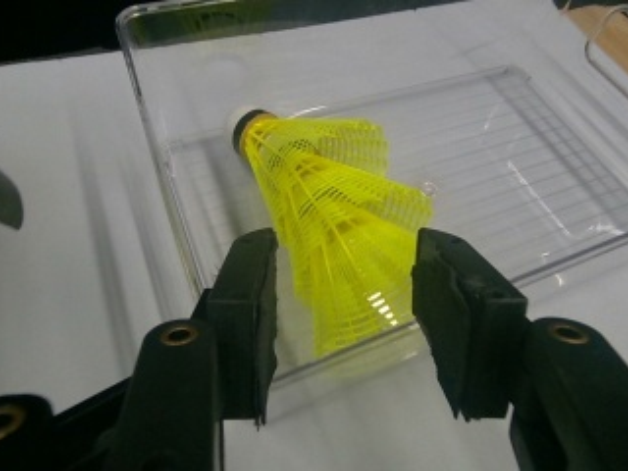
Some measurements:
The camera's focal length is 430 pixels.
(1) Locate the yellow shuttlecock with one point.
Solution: (336, 246)
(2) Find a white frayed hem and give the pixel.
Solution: This image doesn't seem to have a white frayed hem in it.
